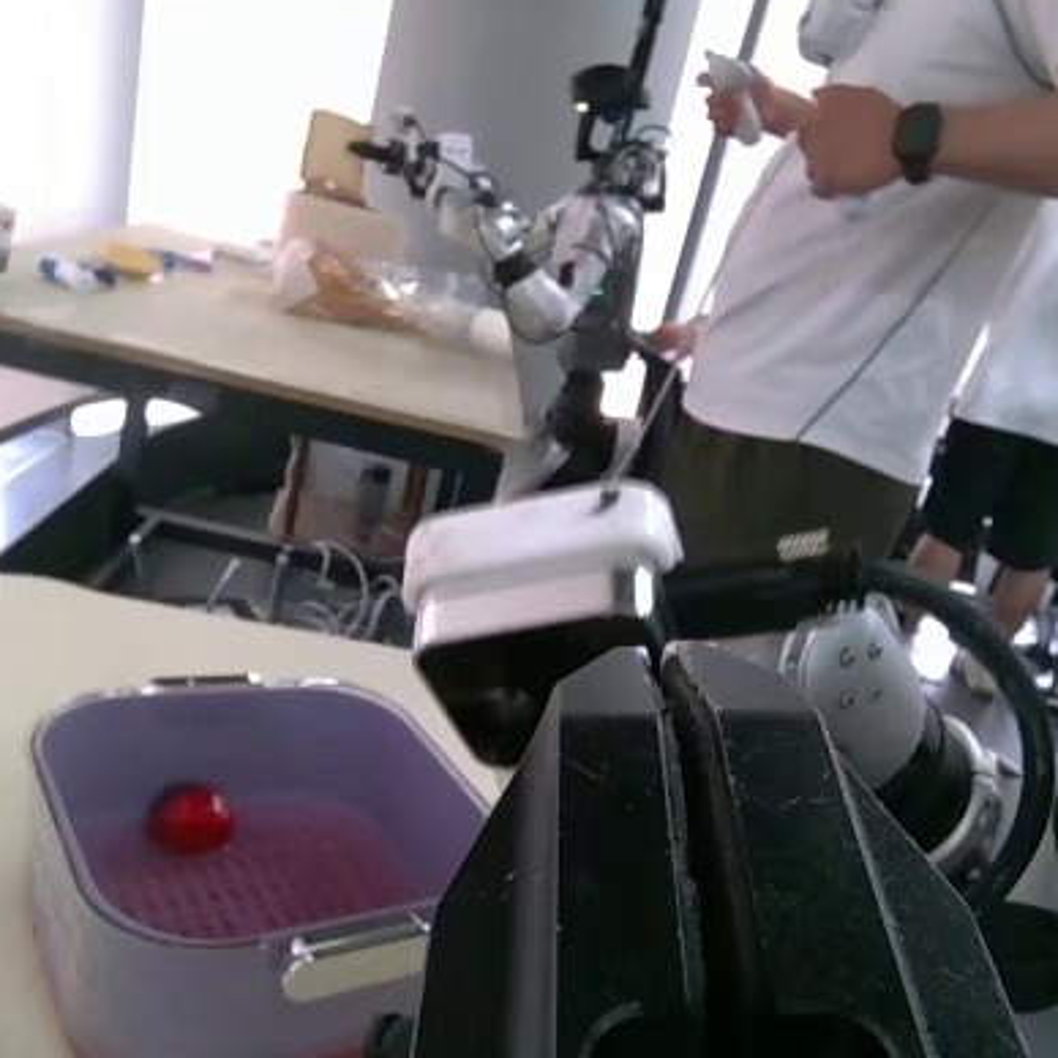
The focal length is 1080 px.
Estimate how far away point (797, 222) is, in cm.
101.8
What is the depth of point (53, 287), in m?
1.339
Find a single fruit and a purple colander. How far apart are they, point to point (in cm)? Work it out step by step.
Single fruit: at (189, 819), depth ≈ 41.1 cm
Purple colander: at (298, 871), depth ≈ 41.5 cm
Offset in the image plane ≈ 4.6 cm
Depth offset = 41.5 − 41.1 = 0.4 cm
Straight-line distance = √(offset in the image plane² + depth offset²) = √(4.6² + 0.4²) = 4.6 cm
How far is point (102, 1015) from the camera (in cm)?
31.7
